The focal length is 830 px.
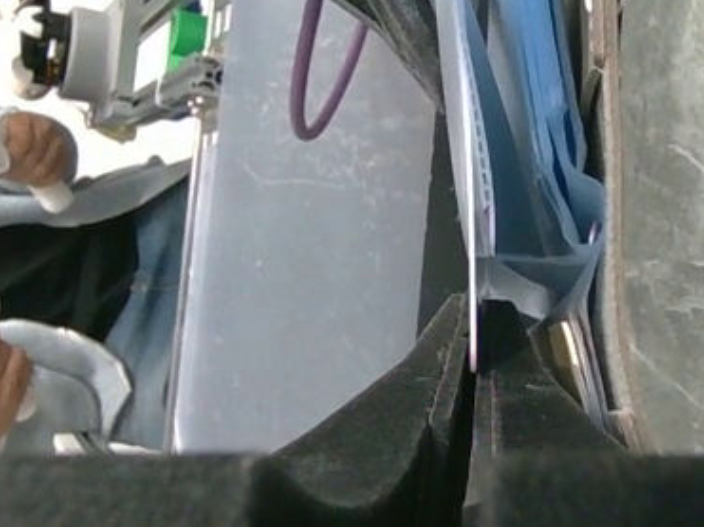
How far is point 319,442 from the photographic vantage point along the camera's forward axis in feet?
0.281

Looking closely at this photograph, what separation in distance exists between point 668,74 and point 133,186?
0.960 metres

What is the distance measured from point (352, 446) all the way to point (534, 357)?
36 millimetres

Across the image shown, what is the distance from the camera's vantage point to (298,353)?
546 mm

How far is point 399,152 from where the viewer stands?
445mm

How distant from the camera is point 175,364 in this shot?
31.91 inches

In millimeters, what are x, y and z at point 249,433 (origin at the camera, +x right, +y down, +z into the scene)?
(-69, 120, 616)

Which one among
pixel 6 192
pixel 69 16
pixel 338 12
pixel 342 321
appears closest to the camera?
pixel 342 321

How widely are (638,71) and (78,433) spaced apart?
958 millimetres

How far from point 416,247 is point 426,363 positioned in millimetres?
312

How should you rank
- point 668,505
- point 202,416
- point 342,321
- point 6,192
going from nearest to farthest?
1. point 668,505
2. point 342,321
3. point 202,416
4. point 6,192

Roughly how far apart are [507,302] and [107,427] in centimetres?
105.8

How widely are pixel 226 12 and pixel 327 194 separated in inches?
12.64

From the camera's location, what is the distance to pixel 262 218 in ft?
2.067

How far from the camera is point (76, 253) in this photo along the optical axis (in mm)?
1176

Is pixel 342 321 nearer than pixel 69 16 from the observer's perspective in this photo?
Yes

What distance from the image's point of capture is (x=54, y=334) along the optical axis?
111.6cm

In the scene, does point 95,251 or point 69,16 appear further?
point 95,251

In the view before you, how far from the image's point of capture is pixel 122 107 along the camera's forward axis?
0.992m

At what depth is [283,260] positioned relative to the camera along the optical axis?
0.585 metres

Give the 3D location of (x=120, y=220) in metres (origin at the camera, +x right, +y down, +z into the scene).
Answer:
(-0.302, -0.060, 1.183)

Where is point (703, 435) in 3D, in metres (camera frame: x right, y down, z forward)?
(0.112, 0.056, 0.252)

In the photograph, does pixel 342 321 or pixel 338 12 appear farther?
pixel 338 12
